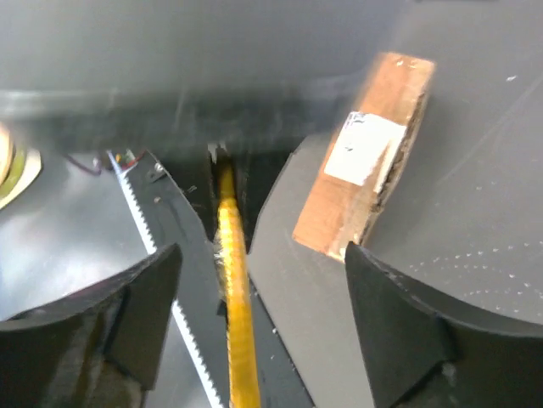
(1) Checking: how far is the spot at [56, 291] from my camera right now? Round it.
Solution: 56 centimetres
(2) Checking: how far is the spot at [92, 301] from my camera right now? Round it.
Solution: 8 centimetres
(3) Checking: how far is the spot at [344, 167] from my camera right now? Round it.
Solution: 36 centimetres
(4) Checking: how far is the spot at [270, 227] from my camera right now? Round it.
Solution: 46 centimetres
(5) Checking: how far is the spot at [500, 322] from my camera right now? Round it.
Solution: 8 centimetres
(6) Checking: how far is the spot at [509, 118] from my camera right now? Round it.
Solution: 38 centimetres
